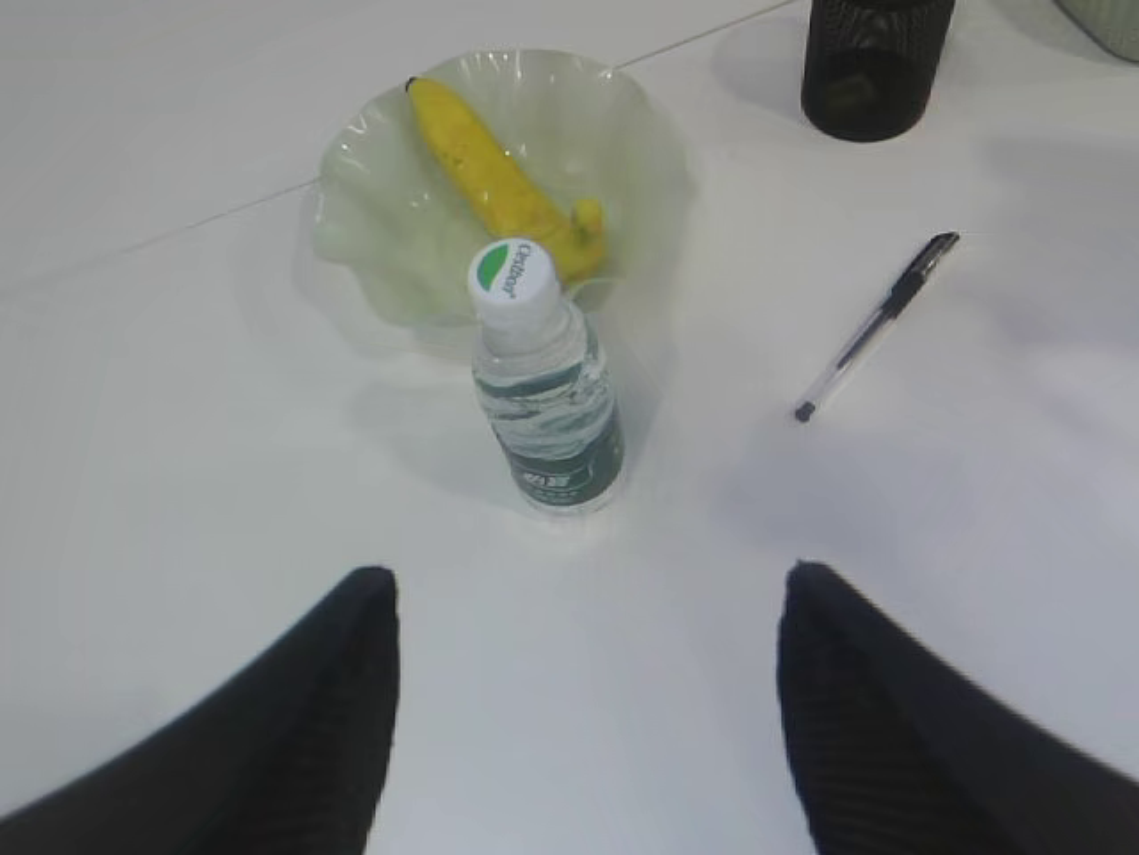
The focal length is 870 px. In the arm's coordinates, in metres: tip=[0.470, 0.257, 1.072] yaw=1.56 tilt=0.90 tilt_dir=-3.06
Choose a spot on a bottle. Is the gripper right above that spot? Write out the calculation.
Bottle: pixel (547, 401)
Going straight down, the gripper lands at: (652, 821)
Offset right in the picture ≈ -0.034 m
Offset up in the picture ≈ 0.144 m
Picture right, in the arm's axes = (cos(yaw), sin(yaw)) = (cos(1.56), sin(1.56)) = (0.011, 1.000)
Picture up, in the arm's axes = (-sin(yaw), cos(yaw)) = (-1.000, 0.011)
Move = offset right × picture right + offset up × picture up = -0.034 × (0.011, 1.000) + 0.144 × (-1.000, 0.011) = (-0.144, -0.032) m
Goal = tip + move = (0.470, 0.257) + (-0.144, -0.032) = (0.326, 0.225) m
Distance to move = √((-0.144)² + (-0.032)²) = 0.148 m
Lined up (within 0.02 m)? 0.148 ≥ 0.02, so no
